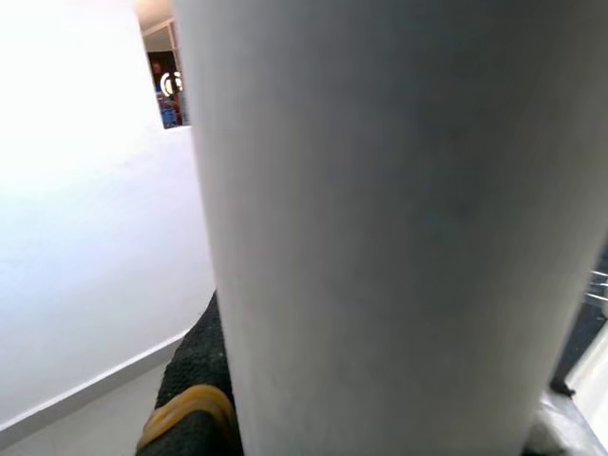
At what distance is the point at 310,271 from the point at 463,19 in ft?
0.117

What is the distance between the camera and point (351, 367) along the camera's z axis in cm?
5.7

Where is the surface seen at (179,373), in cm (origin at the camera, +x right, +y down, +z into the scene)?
(-2.1, 2.6, 6.6)

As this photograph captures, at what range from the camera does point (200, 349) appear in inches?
2.73

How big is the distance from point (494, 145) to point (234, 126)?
1.31 inches

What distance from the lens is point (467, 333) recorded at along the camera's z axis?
0.055 meters

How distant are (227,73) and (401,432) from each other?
0.059m

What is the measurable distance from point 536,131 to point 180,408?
0.212 ft

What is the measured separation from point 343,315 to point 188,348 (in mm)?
33

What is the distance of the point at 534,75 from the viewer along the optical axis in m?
0.044

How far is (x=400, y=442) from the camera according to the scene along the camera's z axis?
0.061m

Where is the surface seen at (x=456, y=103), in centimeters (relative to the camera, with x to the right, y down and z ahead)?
(1.8, -1.4, 4.5)

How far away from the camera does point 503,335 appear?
56 millimetres

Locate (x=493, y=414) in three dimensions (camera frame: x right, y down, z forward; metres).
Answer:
(0.030, 0.031, 0.061)

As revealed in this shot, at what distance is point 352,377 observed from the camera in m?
0.058

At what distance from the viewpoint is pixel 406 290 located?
0.053 meters

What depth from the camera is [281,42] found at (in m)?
0.045
